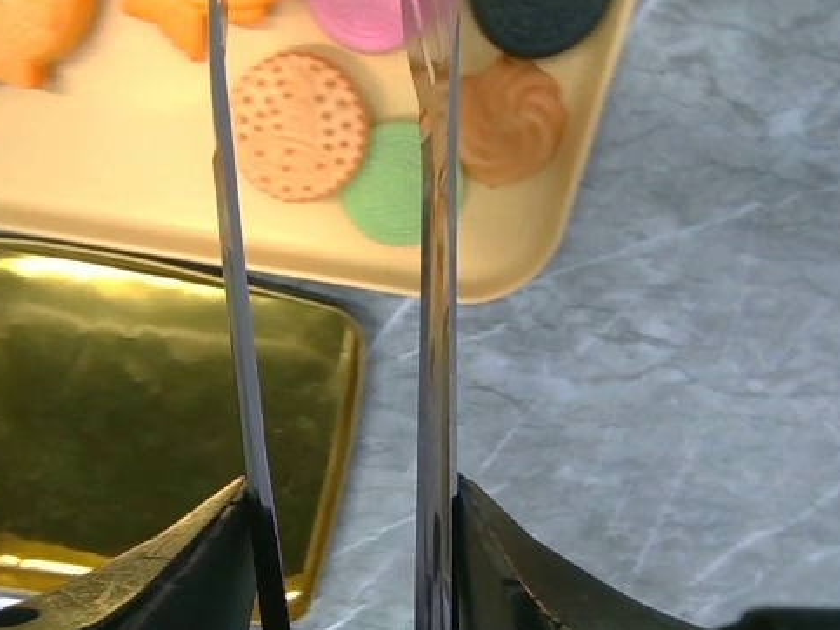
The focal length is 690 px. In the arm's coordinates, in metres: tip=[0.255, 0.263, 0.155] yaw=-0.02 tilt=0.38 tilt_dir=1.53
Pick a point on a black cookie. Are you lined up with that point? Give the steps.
Black cookie: at (526, 26)
Where the gripper would land: (366, 289)
Gap right in the picture ≈ 0.052 m
Gap up in the picture ≈ 0.091 m
Picture right, in the arm's axes = (cos(yaw), sin(yaw)) = (cos(-0.02), sin(-0.02)) = (1.000, -0.020)
Picture up, in the arm's axes = (-sin(yaw), cos(yaw)) = (0.020, 1.000)
Move = gap right × picture right + gap up × picture up = 0.052 × (1.000, -0.020) + 0.091 × (0.020, 1.000) = (0.054, 0.090) m
Target = tip + move = (0.255, 0.263) + (0.054, 0.090) = (0.309, 0.353) m
Distance to move = √(0.054² + 0.090²) = 0.105 m
Lined up (within 0.02 m)? 0.105 ≥ 0.02, so no
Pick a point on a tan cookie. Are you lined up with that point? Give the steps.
Tan cookie: at (301, 119)
Where the gripper would land: (366, 289)
Gap right in the picture ≈ -0.020 m
Gap up in the picture ≈ 0.065 m
Picture right, in the arm's axes = (cos(yaw), sin(yaw)) = (cos(-0.02), sin(-0.02)) = (1.000, -0.020)
Picture up, in the arm's axes = (-sin(yaw), cos(yaw)) = (0.020, 1.000)
Move = gap right × picture right + gap up × picture up = -0.020 × (1.000, -0.020) + 0.065 × (0.020, 1.000) = (-0.019, 0.065) m
Target = tip + move = (0.255, 0.263) + (-0.019, 0.065) = (0.236, 0.328) m
Distance to move = √((-0.019)² + 0.065²) = 0.068 m
Lined up (within 0.02 m)? 0.068 ≥ 0.02, so no
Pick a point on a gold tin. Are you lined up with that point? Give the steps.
Gold tin: at (77, 397)
Where the gripper would land: (366, 289)
Gap right in the picture ≈ -0.125 m
Gap up in the picture ≈ -0.047 m
Picture right, in the arm's axes = (cos(yaw), sin(yaw)) = (cos(-0.02), sin(-0.02)) = (1.000, -0.020)
Picture up, in the arm's axes = (-sin(yaw), cos(yaw)) = (0.020, 1.000)
Move = gap right × picture right + gap up × picture up = -0.125 × (1.000, -0.020) + (-0.047) × (0.020, 1.000) = (-0.126, -0.044) m
Target = tip + move = (0.255, 0.263) + (-0.126, -0.044) = (0.129, 0.219) m
Distance to move = √((-0.126)² + (-0.044)²) = 0.133 m
Lined up (within 0.02 m)? 0.133 ≥ 0.02, so no
